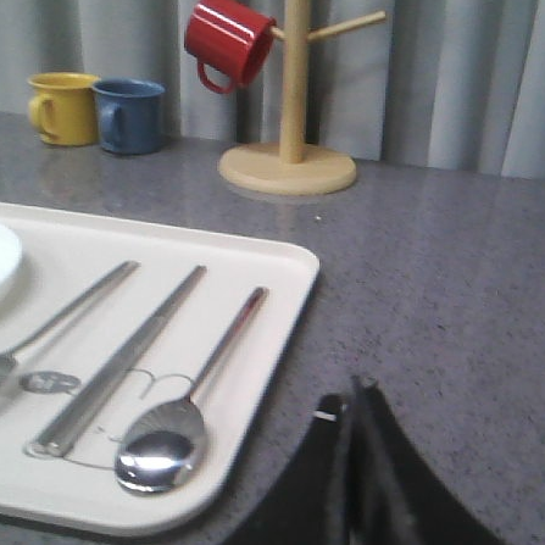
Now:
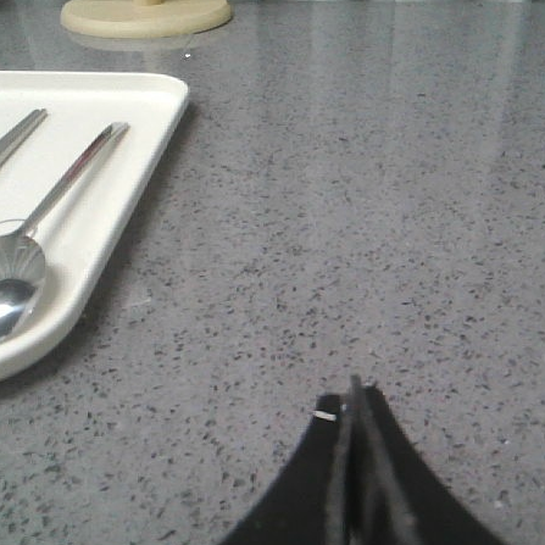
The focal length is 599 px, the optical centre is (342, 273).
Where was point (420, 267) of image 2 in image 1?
[494, 477]
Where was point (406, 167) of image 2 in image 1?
[493, 367]
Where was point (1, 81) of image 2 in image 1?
[174, 234]
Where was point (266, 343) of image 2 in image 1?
hidden
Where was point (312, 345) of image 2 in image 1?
hidden
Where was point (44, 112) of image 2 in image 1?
[204, 269]
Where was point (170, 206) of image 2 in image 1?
[294, 377]
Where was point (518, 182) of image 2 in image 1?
out of view
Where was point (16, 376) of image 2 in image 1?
[175, 524]
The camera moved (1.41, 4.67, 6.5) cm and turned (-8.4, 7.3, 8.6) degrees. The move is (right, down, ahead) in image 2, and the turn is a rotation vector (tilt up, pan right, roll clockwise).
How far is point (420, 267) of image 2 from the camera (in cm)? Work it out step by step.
Same point in image 1: (494, 477)
Lens distortion: small
With the camera's turn undone = (494, 477) rotated by (8.4, -7.3, -8.6) degrees = (432, 362)
Disparity in y = 362 - 267 = 95 px
Pixels from centre = 362 - 273 = 89 px
Depth = (focal length · move down - pixels from centre · move ahead) / disparity = (599 · 4.67 - 89 · 6.5) / 95 = (2797.33 - 578.5) / 95 = 2218.83 / 95 = 23.4 cm
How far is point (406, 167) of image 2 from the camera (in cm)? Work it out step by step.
Same point in image 1: (493, 367)
Lens distortion: small
With the camera's turn undone = (493, 367) rotated by (8.4, -7.3, -8.6) degrees = (418, 260)
Disparity in y = 260 - 167 = 93 px
Pixels from centre = 260 - 273 = -13 px
Depth = (focal length · move down - pixels from centre · move ahead) / disparity = (599 · 4.67 - (-13) · 6.5) / 93 = (2797.33 - (-84.5)) / 93 = 2881.83 / 93 = 31.0 cm
